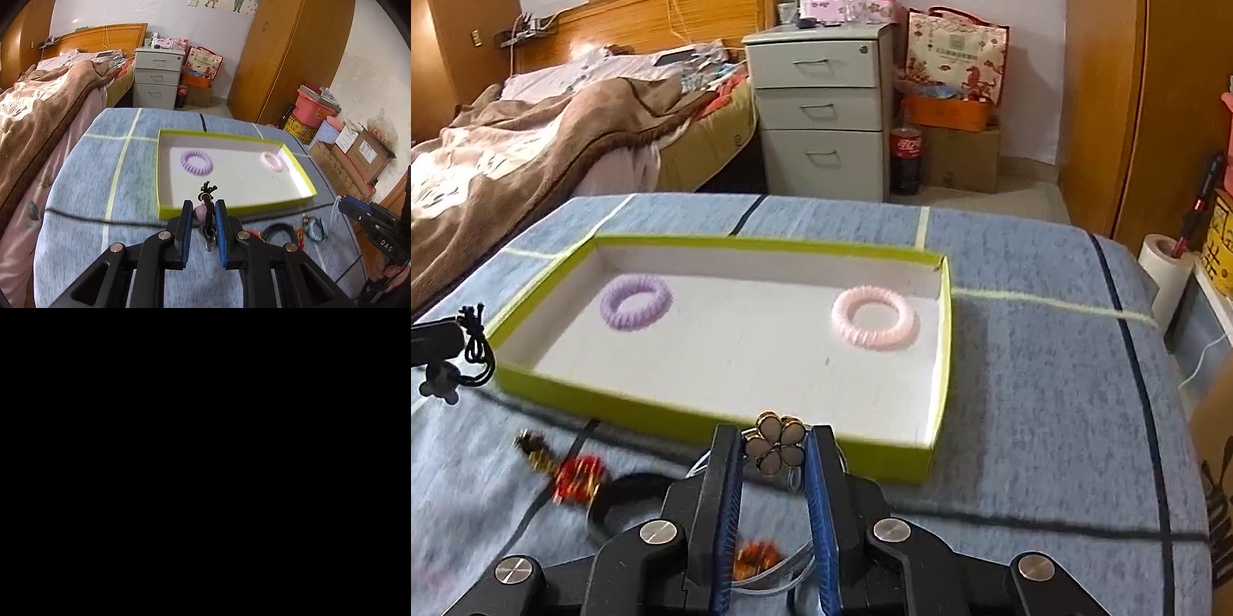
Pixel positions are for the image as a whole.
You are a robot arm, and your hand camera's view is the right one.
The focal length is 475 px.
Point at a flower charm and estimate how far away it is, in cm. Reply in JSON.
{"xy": [779, 446], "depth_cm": 12.4}
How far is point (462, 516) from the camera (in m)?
0.208
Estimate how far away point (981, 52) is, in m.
1.232
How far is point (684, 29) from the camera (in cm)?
159.4
